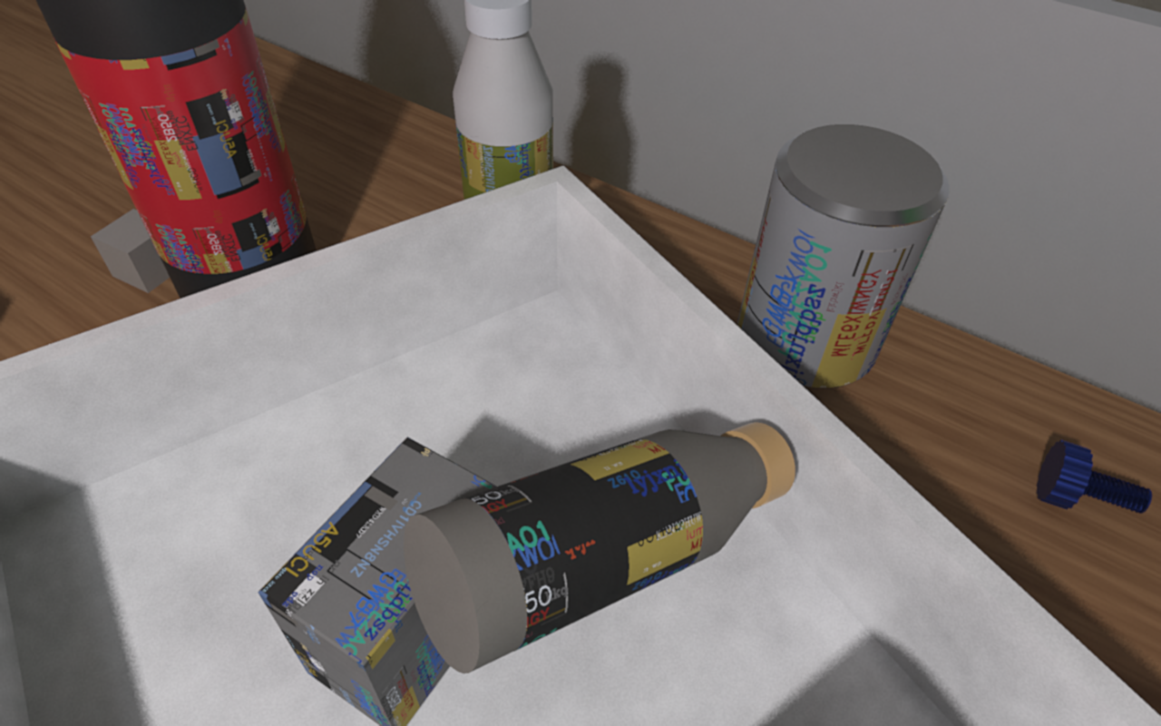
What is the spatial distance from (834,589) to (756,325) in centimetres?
13.3

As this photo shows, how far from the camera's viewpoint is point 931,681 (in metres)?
0.29

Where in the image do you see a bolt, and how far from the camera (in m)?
[1078,479], 0.336 m

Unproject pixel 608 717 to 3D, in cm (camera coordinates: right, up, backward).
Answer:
(1.0, -12.9, -28.6)

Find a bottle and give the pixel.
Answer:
(502, 99)

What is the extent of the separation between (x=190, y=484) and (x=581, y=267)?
0.21 metres

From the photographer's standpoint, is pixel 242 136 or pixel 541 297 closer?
pixel 242 136

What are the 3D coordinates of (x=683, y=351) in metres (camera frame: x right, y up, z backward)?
(0.045, 0.005, -0.347)

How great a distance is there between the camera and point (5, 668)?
28.2 centimetres

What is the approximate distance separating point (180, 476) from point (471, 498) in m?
0.19

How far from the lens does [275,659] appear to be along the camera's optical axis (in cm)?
29.8

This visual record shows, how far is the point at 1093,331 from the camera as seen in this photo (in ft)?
1.74

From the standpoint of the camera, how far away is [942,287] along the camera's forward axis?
0.57 meters

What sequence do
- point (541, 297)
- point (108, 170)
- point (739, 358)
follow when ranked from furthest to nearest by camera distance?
1. point (108, 170)
2. point (541, 297)
3. point (739, 358)

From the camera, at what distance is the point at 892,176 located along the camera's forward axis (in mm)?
335

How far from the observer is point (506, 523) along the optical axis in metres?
0.22

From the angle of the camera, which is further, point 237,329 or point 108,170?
point 108,170

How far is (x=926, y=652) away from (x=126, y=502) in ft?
1.08

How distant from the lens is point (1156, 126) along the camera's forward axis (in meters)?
0.44
